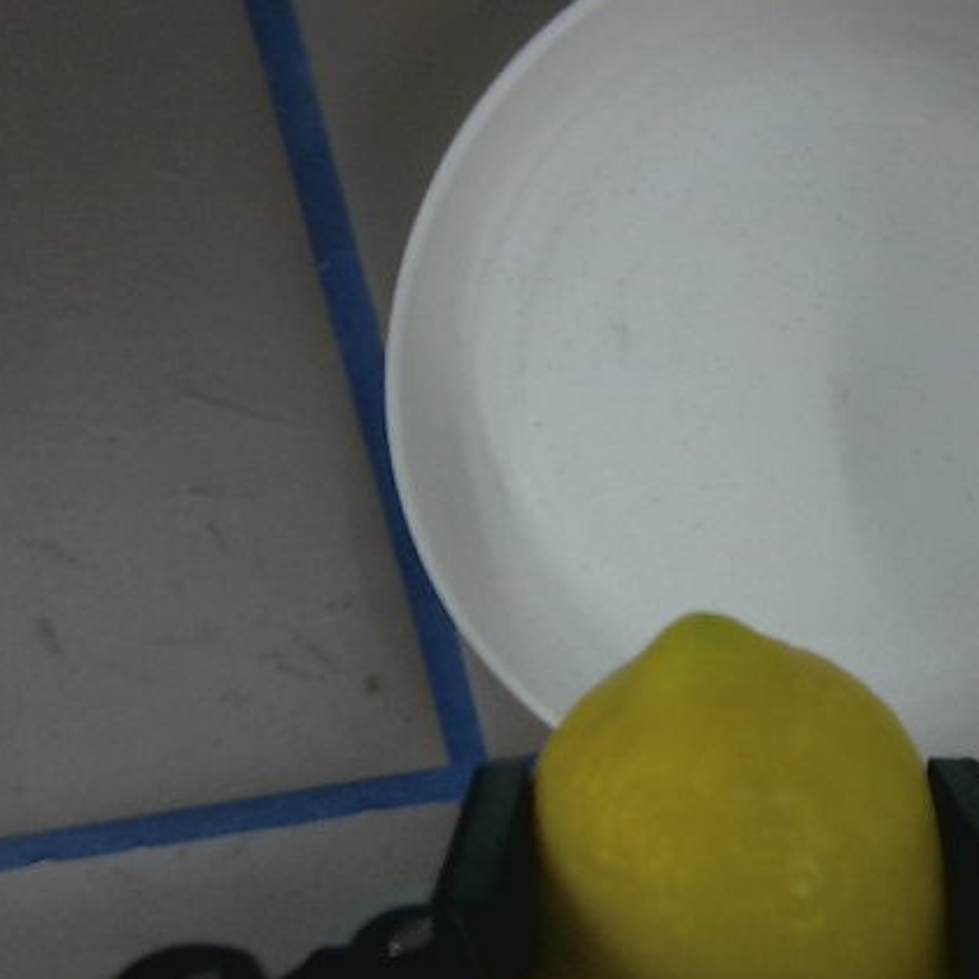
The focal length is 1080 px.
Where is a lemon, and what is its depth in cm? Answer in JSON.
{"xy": [737, 821], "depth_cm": 12.1}
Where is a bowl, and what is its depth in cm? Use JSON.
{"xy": [865, 299], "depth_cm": 26.2}
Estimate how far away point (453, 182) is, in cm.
23.8
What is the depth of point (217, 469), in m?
0.274
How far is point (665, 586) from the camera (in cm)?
27.6
